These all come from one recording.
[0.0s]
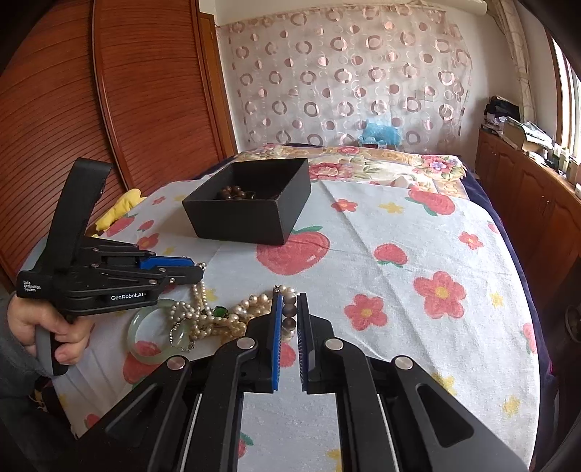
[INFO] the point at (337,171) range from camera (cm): 110.1
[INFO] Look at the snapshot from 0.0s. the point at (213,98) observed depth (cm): 115.3
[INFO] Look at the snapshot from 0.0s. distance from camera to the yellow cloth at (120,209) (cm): 57.1
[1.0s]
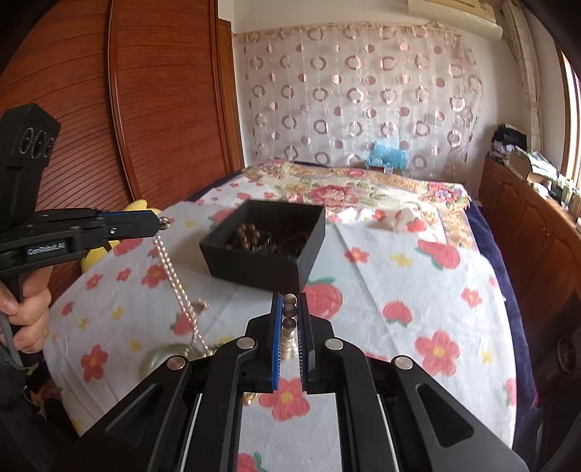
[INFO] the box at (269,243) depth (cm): 31.0
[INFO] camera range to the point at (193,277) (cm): 29.2
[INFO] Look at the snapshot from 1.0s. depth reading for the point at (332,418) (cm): 14.0
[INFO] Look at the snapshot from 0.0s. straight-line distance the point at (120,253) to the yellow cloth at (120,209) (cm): 56.8
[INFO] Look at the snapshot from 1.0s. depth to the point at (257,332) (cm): 9.0
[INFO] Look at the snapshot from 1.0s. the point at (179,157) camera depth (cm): 100.7
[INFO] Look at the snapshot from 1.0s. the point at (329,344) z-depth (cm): 7.8
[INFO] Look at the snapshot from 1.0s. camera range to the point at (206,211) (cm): 45.4
